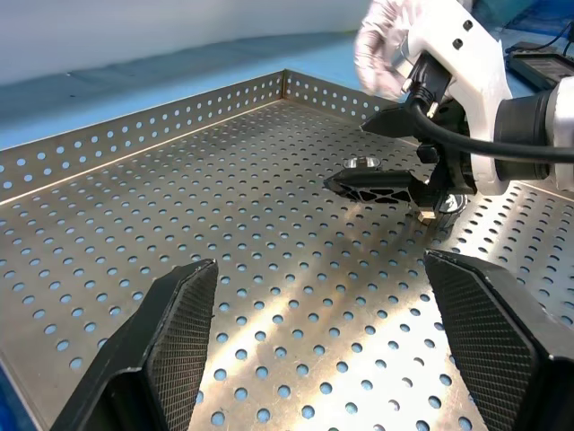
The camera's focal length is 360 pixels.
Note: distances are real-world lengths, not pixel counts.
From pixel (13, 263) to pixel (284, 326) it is 0.180 m.
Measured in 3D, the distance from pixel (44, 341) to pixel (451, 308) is 0.201 m.
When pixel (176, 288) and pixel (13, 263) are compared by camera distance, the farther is pixel (13, 263).
